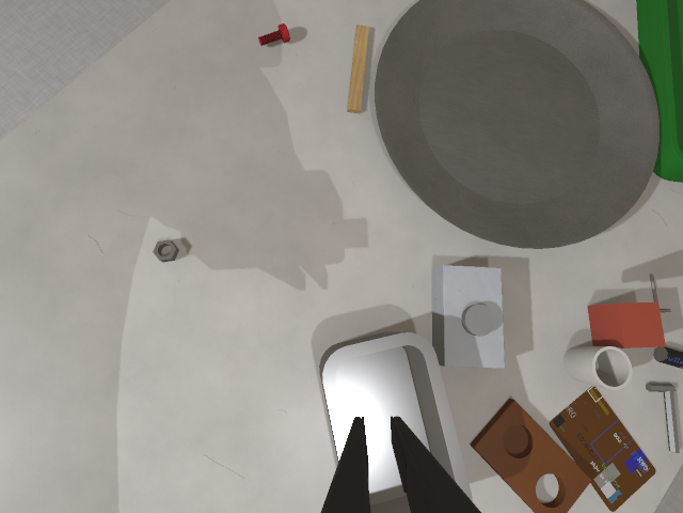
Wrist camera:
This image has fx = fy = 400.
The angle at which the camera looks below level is 79 degrees.
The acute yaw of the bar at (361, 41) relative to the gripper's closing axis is 83 degrees.
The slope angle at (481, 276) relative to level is 0 degrees.
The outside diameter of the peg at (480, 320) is 2.4 cm.
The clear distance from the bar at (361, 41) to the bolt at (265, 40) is 6.0 cm.
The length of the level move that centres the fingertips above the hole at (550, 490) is 19.2 cm.
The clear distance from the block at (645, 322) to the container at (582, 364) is 0.4 cm.
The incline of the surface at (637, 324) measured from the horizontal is 0 degrees.
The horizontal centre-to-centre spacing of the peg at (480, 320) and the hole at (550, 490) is 14.8 cm.
